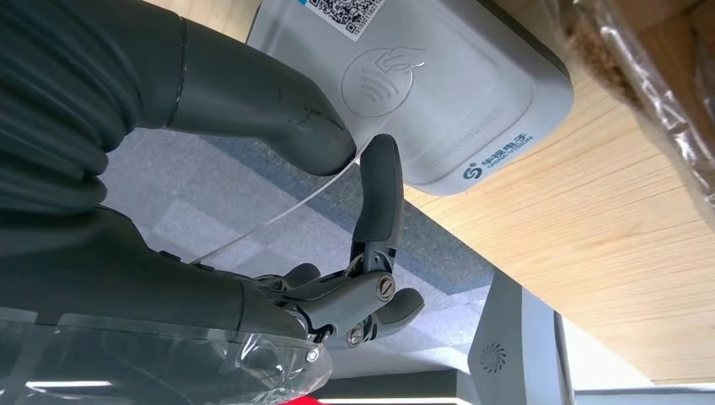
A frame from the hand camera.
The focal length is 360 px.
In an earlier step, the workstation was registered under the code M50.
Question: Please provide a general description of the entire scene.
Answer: A dark robotic hand reaches towards a grey device with rounded corners, which rests at the edge of a light wooden surface and bears a QR code and a contactless symbol. A thin, pale strand passes near the fingertips, and clear plastic packaging with brown contents is visible at the upper right. A grey patterned floor can be seen below the table.

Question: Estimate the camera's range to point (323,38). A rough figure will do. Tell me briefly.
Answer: Depth: 137 mm.

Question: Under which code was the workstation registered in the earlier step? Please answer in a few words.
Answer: The code M50.

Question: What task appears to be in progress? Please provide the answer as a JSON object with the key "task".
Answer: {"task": "handling a thin, pale strand with the robotic fingers beside a flat electronic device on a table"}

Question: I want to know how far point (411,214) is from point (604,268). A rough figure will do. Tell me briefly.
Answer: They're about 1334 mm apart.

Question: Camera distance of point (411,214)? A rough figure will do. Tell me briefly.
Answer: Point (411,214) sits about 1598 mm away.

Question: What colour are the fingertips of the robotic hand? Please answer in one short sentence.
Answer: The fingertips of the robotic hand are black.

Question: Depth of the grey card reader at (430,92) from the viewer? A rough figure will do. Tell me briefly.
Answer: I'd say 144 mm.

